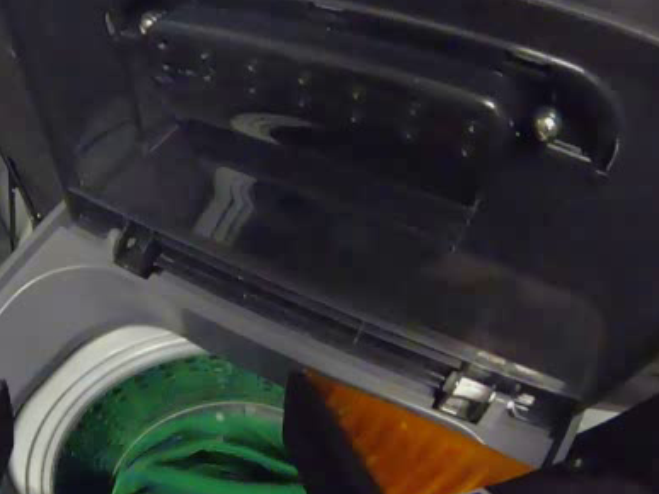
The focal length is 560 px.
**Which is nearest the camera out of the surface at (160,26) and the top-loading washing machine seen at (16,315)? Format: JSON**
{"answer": "surface at (160,26)"}

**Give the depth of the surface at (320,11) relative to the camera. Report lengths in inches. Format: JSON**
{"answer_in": 7.0}

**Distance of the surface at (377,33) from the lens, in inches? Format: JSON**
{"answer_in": 7.0}

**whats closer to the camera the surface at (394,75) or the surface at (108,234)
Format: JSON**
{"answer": "surface at (394,75)"}

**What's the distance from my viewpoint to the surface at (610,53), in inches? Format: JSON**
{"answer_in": 6.0}

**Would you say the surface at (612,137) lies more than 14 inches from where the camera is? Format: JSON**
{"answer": false}

